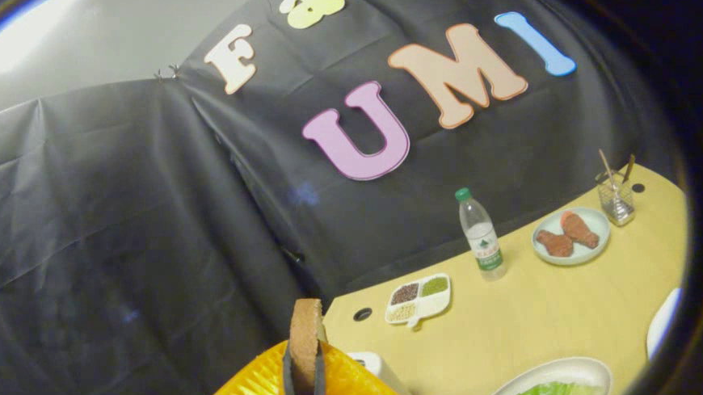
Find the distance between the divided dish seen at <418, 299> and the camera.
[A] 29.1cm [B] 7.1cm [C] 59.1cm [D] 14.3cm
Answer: C
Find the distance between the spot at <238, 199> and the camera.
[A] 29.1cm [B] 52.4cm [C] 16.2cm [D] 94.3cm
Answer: D
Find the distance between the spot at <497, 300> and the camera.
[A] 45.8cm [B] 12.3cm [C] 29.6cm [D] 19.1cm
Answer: A
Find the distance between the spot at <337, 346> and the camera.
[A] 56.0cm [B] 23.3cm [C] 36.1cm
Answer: A
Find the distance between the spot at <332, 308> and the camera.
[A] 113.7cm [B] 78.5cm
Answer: B
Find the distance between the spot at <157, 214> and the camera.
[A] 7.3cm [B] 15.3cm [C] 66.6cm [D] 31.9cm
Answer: C
